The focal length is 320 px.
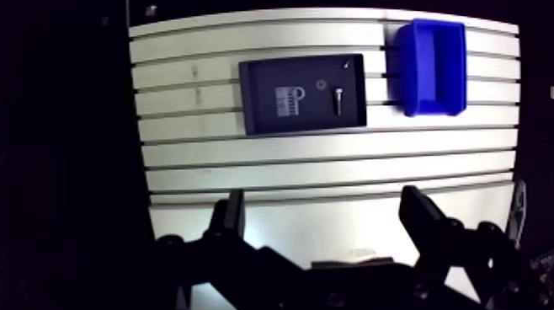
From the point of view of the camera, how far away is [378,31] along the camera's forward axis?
529 millimetres

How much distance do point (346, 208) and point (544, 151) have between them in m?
1.757

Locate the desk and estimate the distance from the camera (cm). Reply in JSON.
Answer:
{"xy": [332, 169], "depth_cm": 59.3}

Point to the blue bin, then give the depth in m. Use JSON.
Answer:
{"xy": [429, 63], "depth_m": 0.540}

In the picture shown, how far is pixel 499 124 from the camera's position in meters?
0.573

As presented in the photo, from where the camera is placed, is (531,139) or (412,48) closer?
(412,48)

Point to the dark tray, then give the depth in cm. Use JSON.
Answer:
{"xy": [265, 76], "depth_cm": 54.4}

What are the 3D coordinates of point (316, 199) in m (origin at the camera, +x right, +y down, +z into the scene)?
(0.074, 0.083, 0.604)

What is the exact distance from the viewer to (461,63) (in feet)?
1.561

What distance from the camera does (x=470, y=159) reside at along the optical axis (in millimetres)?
589

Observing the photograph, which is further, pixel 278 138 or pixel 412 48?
pixel 278 138

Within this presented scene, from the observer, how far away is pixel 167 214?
60.1 centimetres

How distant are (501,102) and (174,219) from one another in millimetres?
722

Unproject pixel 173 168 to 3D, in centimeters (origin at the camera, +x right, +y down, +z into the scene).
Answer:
(-19.6, 2.5, 59.4)

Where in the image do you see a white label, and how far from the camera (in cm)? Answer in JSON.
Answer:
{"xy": [288, 102], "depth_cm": 55.4}

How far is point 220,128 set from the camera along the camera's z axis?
0.572 m

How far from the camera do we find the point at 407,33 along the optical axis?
493 millimetres

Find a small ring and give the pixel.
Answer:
(319,84)

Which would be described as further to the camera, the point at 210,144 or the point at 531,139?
the point at 531,139

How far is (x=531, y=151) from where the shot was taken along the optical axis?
4.846 feet

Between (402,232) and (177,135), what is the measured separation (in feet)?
1.584

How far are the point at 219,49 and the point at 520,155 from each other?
1788mm
